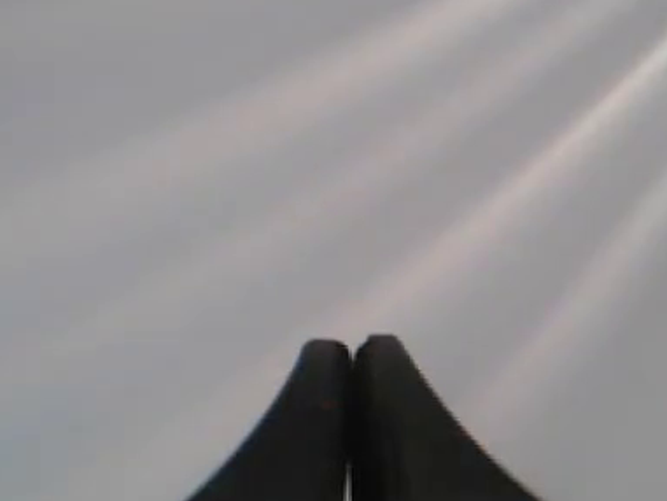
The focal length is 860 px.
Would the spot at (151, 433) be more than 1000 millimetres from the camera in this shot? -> No
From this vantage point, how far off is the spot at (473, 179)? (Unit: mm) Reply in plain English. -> Around 684 millimetres.
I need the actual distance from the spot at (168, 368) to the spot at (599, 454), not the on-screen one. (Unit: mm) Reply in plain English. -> Around 352 millimetres.
